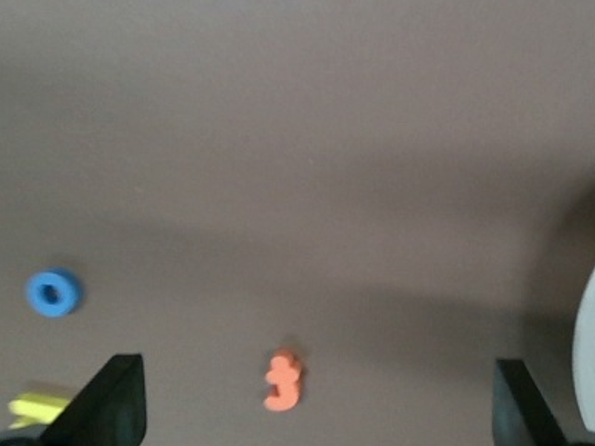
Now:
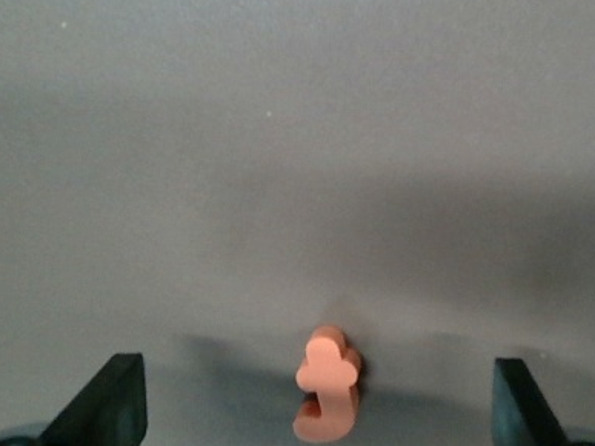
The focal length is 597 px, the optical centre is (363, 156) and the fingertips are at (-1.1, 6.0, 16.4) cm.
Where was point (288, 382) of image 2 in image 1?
[262, 378]
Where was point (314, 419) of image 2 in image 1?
[276, 398]
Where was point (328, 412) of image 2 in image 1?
[283, 395]
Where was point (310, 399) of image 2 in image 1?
[274, 388]
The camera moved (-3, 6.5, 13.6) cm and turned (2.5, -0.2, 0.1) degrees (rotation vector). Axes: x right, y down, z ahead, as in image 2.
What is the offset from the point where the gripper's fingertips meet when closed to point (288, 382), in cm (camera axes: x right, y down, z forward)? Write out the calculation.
Match in image 1: (262, 378)
Lens distortion: small
Corrected for the turn = (262, 378) rotated by (-2.5, 0.2, -0.1) degrees = (263, 408)
Parallax in y = 408 − 382 = 26 px
Pixels from centre = 408 − 156 = 252 px
Depth = (focal length × move down − pixels from centre × move ahead) ÷ parallax = (597 × 6.5 − 252 × 13.6) ÷ 26 = (3880.5 − 3427.2) ÷ 26 = 453.3 ÷ 26 = 17.4 cm
Right of the camera = (x − centre x) × depth ÷ focal length = (288 − 363) × 17.4 ÷ 597 = -2.2 cm
Down from the camera = (y − centre y) × depth ÷ focal length = (382 − 156) × 17.4 ÷ 597 = 6.6 cm
From the fingertips = (right, down, depth) − fingertips = (-2.2, 6.6, 17.4) − (-1.1, 6.0, 16.4) = (-1.1, 0.6, 1.0) cm
Is that point where the fingertips would close? maybe
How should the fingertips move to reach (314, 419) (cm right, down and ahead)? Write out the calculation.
Match in image 1: (276, 398)
Lens distortion: small
Corrected for the turn = (276, 398) rotated by (-2.5, 0.2, -0.1) degrees = (277, 429)
Parallax in x = 277 − 314 = -37 px
Pixels from centre = 277 − 363 = -86 px
Depth = (focal length × move right − pixels from centre × move ahead) ÷ parallax = (597 × (-3) − (-86) × 13.6) ÷ (-37) = (-1791 − (-1169.6)) ÷ (-37) = -621.4 ÷ (-37) = 16.8 cm
Right of the camera = (x − centre x) × depth ÷ focal length = (314 − 363) × 16.8 ÷ 597 = -1.4 cm
Down from the camera = (y − centre y) × depth ÷ focal length = (419 − 156) × 16.8 ÷ 597 = 7.4 cm
From the fingertips = (right, down, depth) − fingertips = (-1.4, 7.4, 16.8) − (-1.1, 6.0, 16.4) = (-0.3, 1.4, 0.4) cm
Is that point where the fingertips would close? maybe
